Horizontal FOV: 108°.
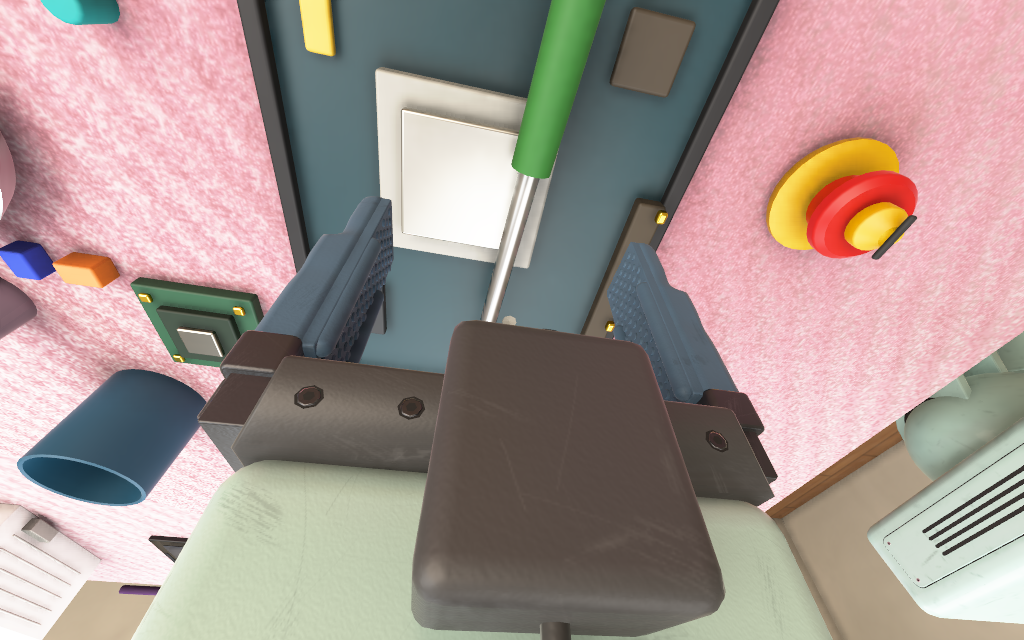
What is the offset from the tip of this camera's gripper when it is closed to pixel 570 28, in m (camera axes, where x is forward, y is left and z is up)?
(-0.001, -0.025, 0.092)

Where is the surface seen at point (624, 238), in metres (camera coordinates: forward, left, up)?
(0.243, -0.073, 0.053)

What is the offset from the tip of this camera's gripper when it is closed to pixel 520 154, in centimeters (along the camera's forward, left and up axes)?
(3.4, -0.5, 5.5)

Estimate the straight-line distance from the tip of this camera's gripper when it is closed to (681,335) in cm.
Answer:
7.5

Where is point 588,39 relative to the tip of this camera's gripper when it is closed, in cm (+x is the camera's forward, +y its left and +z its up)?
(0.4, -3.4, 9.1)

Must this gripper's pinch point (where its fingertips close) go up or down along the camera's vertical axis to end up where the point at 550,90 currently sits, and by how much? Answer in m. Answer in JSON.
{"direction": "up", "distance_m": 0.075}

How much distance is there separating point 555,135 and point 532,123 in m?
0.013

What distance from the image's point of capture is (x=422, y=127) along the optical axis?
7.73 inches

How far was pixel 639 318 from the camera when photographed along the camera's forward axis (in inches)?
5.25

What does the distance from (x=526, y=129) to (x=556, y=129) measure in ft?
0.048

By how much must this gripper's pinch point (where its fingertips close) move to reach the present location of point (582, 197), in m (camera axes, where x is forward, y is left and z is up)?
(0.080, -0.046, 0.048)

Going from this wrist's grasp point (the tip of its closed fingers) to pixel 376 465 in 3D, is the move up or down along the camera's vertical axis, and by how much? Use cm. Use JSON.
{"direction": "down", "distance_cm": 5.3}

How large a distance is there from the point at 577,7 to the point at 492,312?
0.547 feet

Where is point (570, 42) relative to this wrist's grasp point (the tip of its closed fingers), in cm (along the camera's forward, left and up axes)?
(0.2, -2.6, 8.8)

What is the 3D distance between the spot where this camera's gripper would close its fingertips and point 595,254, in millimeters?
123

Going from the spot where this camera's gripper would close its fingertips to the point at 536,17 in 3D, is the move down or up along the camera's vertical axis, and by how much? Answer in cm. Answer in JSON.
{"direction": "up", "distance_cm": 11.6}

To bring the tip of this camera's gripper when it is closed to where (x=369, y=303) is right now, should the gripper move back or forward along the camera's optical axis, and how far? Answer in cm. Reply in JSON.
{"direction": "back", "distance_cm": 2.9}

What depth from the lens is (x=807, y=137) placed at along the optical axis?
0.222 meters

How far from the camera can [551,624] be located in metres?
0.040

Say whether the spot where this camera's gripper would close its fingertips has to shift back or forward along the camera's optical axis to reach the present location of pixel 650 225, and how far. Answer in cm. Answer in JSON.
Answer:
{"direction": "forward", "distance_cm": 8.0}
